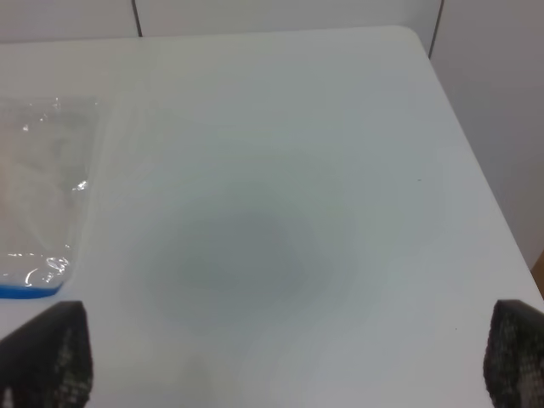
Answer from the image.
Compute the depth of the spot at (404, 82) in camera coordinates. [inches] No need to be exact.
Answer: Roughly 26 inches
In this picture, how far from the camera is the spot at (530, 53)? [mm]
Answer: Roughly 824 millimeters
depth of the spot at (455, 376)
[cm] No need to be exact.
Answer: Roughly 38 centimeters
